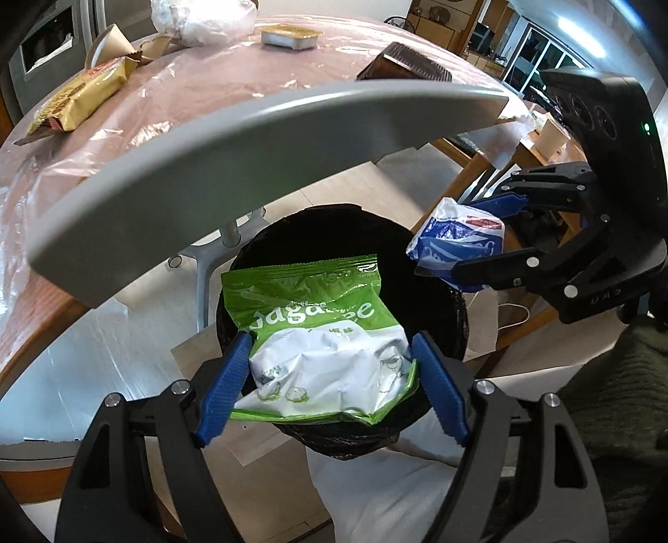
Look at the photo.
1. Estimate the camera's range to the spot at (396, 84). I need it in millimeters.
81 millimeters
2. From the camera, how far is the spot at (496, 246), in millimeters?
132 millimeters
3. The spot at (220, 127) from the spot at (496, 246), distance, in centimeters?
15.2 centimeters
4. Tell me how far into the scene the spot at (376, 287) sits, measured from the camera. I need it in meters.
0.147 meters
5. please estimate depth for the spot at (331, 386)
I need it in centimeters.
9.3 centimeters
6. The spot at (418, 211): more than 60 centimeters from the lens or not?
yes
